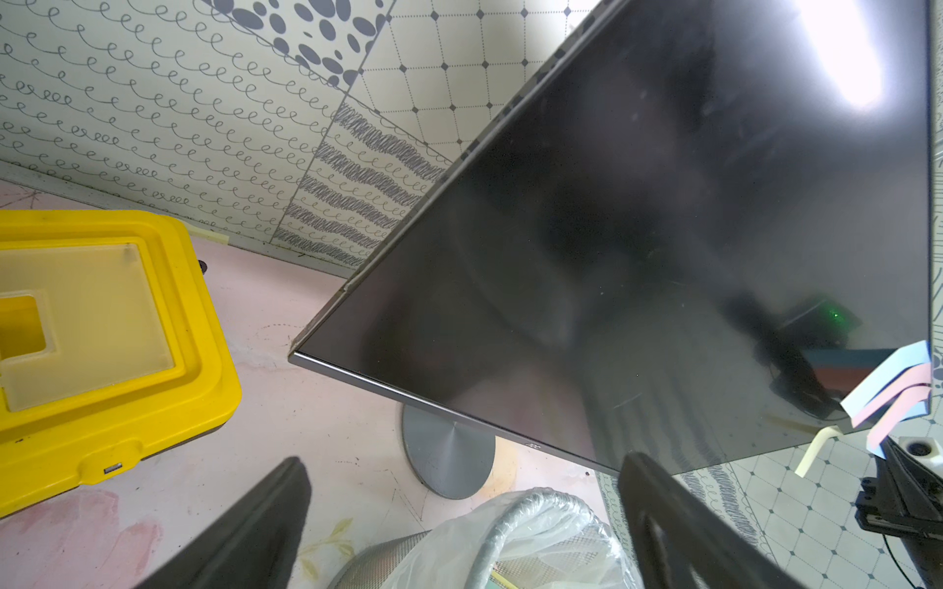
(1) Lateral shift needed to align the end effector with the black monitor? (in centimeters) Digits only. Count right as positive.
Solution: 11.9
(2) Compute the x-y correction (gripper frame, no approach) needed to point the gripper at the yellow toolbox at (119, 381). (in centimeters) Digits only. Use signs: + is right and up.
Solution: (-21.5, -5.3)
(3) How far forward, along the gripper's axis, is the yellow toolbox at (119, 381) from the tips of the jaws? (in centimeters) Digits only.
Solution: 9.5
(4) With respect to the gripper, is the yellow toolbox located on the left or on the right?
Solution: left
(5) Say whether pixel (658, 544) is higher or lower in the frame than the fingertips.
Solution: lower
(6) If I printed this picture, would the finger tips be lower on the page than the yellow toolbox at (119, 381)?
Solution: yes
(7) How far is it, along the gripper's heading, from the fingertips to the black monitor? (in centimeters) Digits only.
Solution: 12.5
